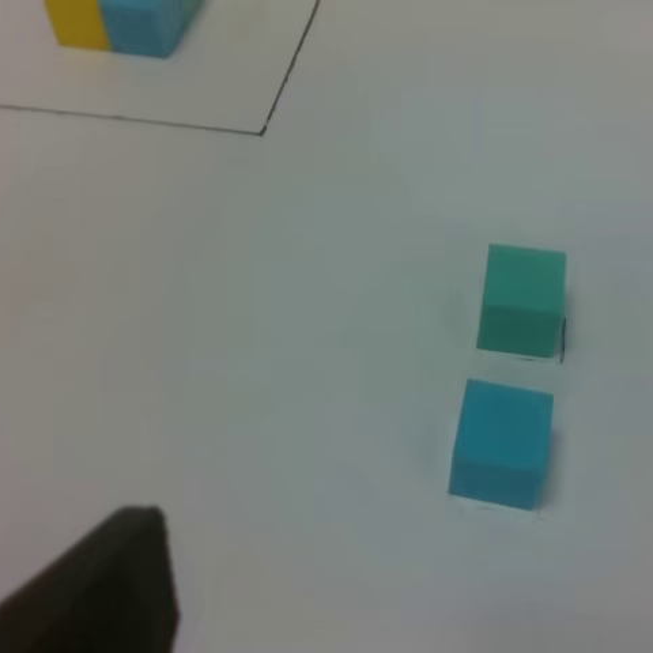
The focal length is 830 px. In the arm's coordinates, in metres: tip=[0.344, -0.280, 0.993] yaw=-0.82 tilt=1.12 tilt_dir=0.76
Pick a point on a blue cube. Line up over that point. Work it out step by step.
Blue cube: at (504, 441)
Spot straight below the gripper: below the image
Error right in the image ≈ 0.046 m
Error up in the image ≈ 0.142 m
Image right, in the arm's axes = (cos(yaw), sin(yaw)) = (cos(-0.82), sin(-0.82)) = (0.682, -0.731)
Image up, in the arm's axes = (-sin(yaw), cos(yaw)) = (0.731, 0.682)
Move = error right * image right + error up * image up = 0.046 * (0.682, -0.731) + 0.142 * (0.731, 0.682) = (0.135, 0.063) m
Goal = tip + move = (0.344, -0.280) + (0.135, 0.063) = (0.479, -0.217) m
Distance to move = sqrt(0.135^2 + 0.063^2) = 0.149 m
Already lined up (within 0.02 m)? 0.149 >= 0.02, so no
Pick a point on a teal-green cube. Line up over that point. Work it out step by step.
Teal-green cube: at (523, 301)
Spot straight below the gripper: below the image
Error right in the image ≈ 0.064 m
Error up in the image ≈ 0.221 m
Image right, in the arm's axes = (cos(yaw), sin(yaw)) = (cos(-0.82), sin(-0.82)) = (0.682, -0.731)
Image up, in the arm's axes = (-sin(yaw), cos(yaw)) = (0.731, 0.682)
Move = error right * image right + error up * image up = 0.064 * (0.682, -0.731) + 0.221 * (0.731, 0.682) = (0.205, 0.104) m
Goal = tip + move = (0.344, -0.280) + (0.205, 0.104) = (0.549, -0.176) m
Distance to move = sqrt(0.205^2 + 0.104^2) = 0.230 m
Already lined up (within 0.02 m)? 0.230 >= 0.02, so no
